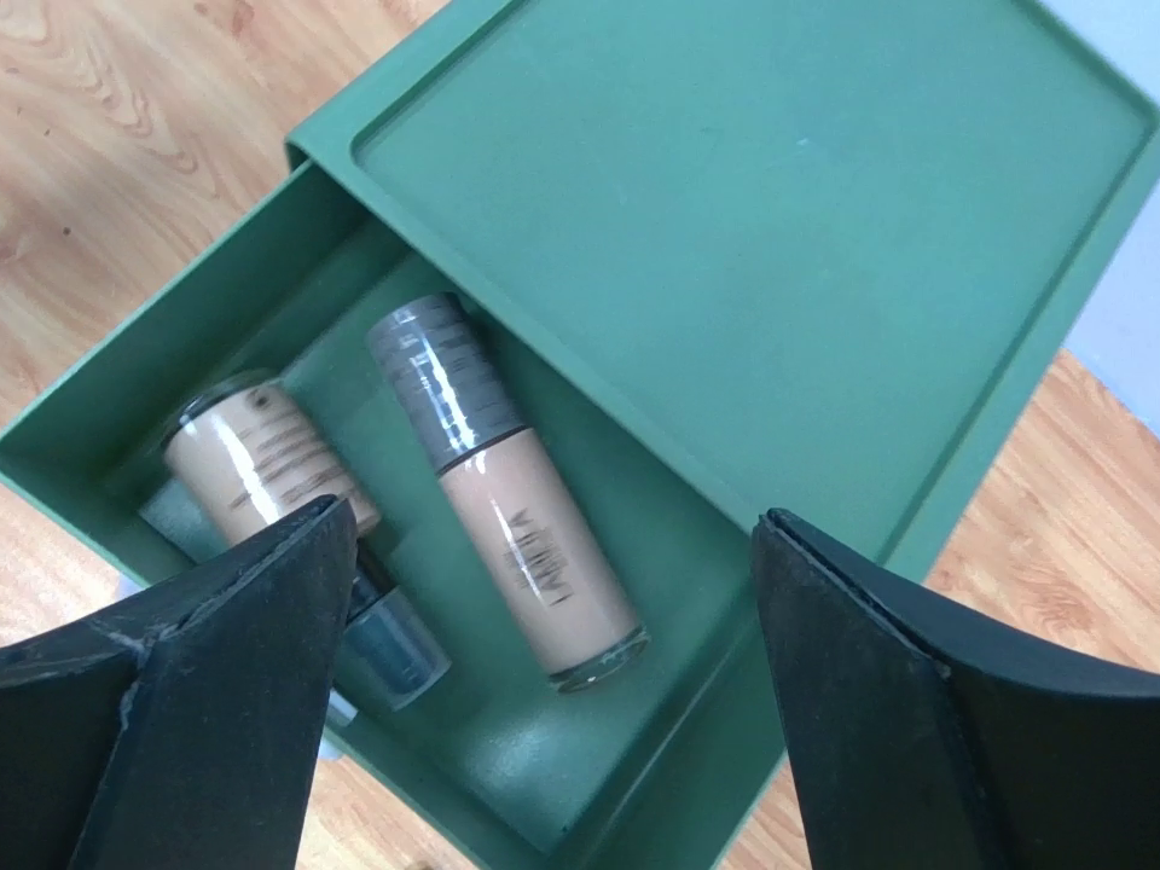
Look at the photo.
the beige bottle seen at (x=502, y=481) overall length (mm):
119
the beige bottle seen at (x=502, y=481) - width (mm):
30
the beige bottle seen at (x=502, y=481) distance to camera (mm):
216
